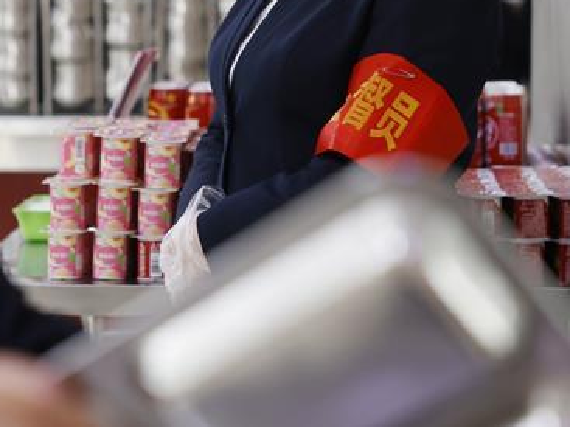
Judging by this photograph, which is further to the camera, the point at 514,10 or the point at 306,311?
the point at 514,10

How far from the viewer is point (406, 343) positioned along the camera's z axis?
84cm

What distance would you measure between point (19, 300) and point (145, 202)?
5.75 ft

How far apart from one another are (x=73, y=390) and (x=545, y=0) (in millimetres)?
4336

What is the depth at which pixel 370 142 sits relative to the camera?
93.0 inches

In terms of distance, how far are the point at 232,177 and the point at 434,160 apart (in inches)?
12.6

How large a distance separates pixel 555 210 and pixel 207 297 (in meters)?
2.28

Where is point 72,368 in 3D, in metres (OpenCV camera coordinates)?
(-0.10, 0.08, 0.88)

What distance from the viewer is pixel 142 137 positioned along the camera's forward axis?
10.3 feet

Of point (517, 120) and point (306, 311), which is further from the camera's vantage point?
point (517, 120)

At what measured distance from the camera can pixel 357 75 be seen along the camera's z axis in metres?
2.41

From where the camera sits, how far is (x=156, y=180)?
3072 millimetres

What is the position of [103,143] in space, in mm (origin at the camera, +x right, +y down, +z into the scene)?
(-320, -123, 3139)

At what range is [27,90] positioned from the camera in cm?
477

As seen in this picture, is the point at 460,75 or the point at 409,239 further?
the point at 460,75

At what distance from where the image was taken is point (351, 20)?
96.0 inches

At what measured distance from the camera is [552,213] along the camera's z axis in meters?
3.09

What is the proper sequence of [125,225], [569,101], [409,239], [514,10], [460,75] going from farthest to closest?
[514,10]
[569,101]
[125,225]
[460,75]
[409,239]

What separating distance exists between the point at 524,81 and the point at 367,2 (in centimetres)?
442

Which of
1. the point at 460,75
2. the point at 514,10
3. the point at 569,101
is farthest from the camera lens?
the point at 514,10

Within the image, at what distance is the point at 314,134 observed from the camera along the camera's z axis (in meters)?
2.50

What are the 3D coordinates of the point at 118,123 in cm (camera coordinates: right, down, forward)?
(-31, -17, 331)

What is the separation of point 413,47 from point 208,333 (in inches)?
61.8
